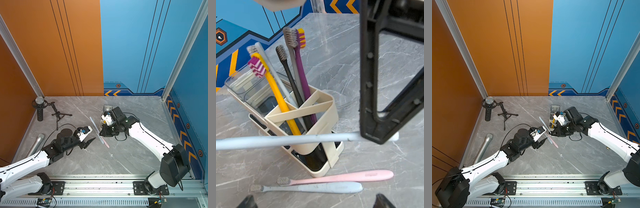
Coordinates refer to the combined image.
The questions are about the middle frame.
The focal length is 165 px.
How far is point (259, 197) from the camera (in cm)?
28.1
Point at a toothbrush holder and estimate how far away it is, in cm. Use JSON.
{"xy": [329, 115], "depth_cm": 21.5}
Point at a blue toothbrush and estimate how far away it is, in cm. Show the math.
Position in the image: (314, 188)
Endpoints: (251, 187), (363, 187)
Size in the image = 363 - 251 = 112 px
Real size ≈ 18.9 cm
Depth = focal length · real size / size in the image = 165 · 18.9 / 112 = 27.8 cm
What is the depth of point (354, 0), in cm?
67.1
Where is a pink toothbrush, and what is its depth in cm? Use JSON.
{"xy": [340, 177], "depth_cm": 26.3}
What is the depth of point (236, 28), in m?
0.54
